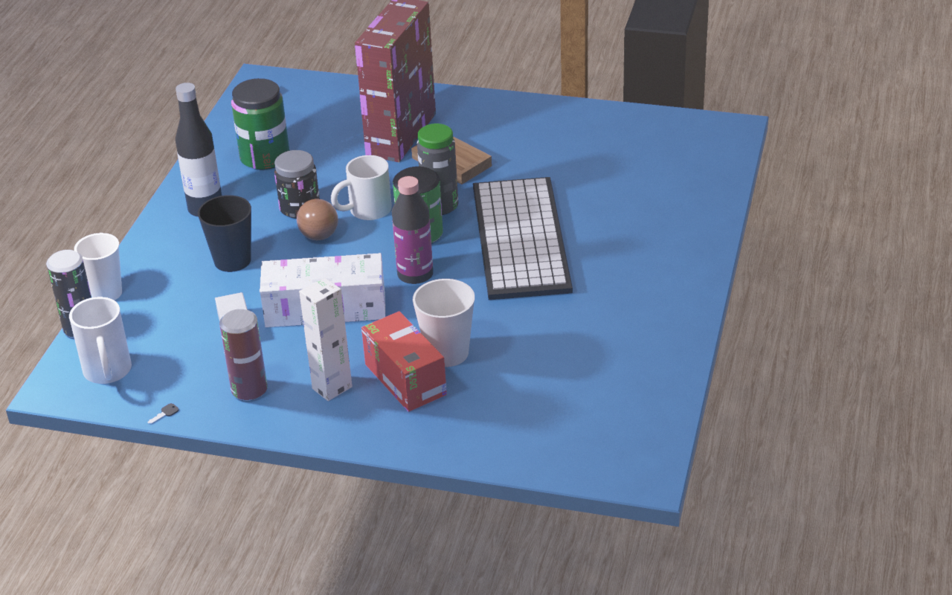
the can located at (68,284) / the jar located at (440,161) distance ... 62 cm
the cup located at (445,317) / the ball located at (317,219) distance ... 39 cm
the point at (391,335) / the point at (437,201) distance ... 33 cm
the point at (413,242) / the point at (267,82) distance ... 47 cm
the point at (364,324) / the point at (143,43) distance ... 244 cm
